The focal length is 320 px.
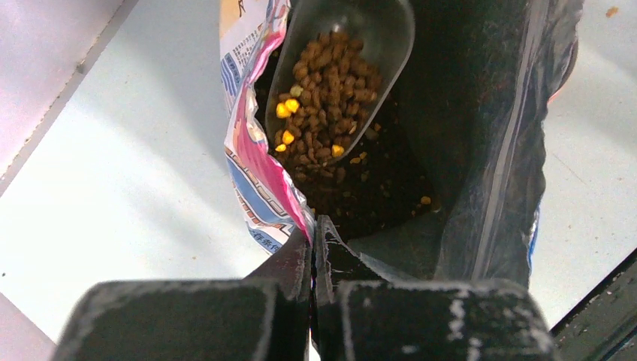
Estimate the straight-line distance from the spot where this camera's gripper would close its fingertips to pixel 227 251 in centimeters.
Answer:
34.0

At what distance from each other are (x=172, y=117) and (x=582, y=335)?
23.91 inches

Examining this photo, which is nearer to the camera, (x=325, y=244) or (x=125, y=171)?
(x=325, y=244)

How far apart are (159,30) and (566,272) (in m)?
0.625

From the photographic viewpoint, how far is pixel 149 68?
45.1 centimetres

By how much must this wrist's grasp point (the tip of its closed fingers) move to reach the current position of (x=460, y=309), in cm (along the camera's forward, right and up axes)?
(-11.7, 1.6, 0.5)

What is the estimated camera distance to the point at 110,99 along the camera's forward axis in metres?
0.461

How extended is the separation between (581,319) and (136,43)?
693mm

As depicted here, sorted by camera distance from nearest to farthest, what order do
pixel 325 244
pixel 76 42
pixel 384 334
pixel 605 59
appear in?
pixel 384 334 → pixel 325 244 → pixel 605 59 → pixel 76 42

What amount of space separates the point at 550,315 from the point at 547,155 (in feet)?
0.665

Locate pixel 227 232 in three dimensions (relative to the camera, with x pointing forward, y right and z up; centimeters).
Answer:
(45.1, -13.1, -7.1)

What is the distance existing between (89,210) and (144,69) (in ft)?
0.732

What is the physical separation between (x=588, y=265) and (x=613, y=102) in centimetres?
19.9

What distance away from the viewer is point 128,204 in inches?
18.37

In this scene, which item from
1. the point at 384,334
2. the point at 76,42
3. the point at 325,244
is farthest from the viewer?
the point at 76,42

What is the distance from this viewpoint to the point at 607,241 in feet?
1.288

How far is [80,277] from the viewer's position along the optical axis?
0.483 metres

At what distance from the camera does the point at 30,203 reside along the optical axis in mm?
486

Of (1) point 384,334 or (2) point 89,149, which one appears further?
(2) point 89,149

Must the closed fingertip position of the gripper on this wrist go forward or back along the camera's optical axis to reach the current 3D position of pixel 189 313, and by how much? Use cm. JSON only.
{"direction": "back", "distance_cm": 11.7}

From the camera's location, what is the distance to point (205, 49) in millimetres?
440

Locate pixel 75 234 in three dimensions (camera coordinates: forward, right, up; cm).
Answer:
(48.0, -36.9, -7.9)

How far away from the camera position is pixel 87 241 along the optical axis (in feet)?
1.569

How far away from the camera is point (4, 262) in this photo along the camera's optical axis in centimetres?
49.8

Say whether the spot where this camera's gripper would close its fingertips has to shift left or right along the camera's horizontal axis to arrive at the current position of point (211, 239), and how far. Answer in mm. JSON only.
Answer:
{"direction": "left", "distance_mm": 152}

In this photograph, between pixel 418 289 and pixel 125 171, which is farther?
pixel 125 171

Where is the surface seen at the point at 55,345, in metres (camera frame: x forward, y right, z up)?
(0.499, -0.414, -0.256)
